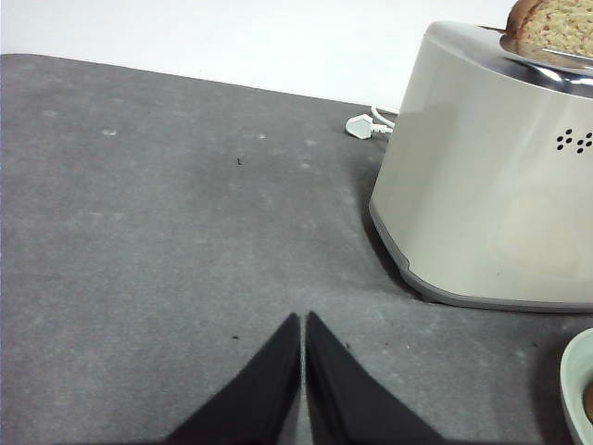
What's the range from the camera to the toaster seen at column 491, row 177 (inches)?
That's 10.3 inches.
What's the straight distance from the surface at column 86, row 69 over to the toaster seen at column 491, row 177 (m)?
0.607 meters or so.
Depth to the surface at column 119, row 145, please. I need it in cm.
I'd estimate 45.2 centimeters.
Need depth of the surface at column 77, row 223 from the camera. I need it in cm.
Maybe 33.2 centimeters.
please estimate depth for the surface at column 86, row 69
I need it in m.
About 0.630 meters.
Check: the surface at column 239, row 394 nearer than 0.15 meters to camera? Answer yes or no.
yes
